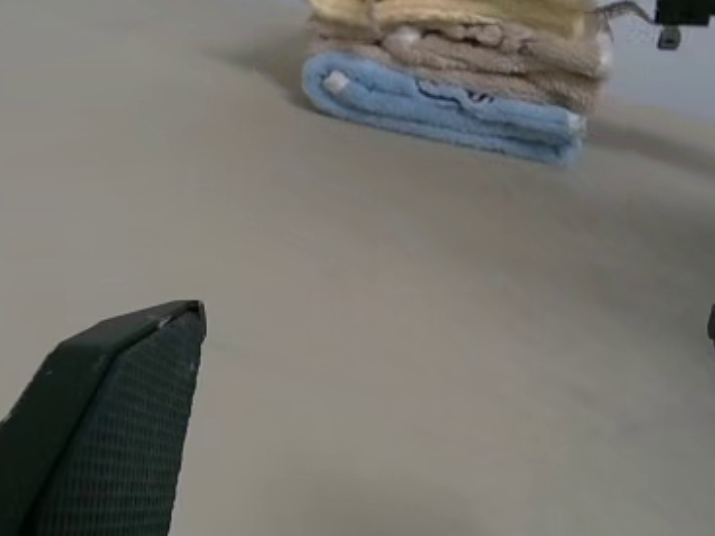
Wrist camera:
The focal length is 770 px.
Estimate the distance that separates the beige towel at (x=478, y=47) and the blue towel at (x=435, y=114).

Just about 3.9 cm.

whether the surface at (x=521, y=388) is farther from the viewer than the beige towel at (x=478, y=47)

No

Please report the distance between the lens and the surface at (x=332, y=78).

38.9 cm from the camera.

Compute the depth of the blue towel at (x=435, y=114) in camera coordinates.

I'd estimate 39.0 cm.

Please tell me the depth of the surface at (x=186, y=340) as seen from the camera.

Around 9.7 cm.

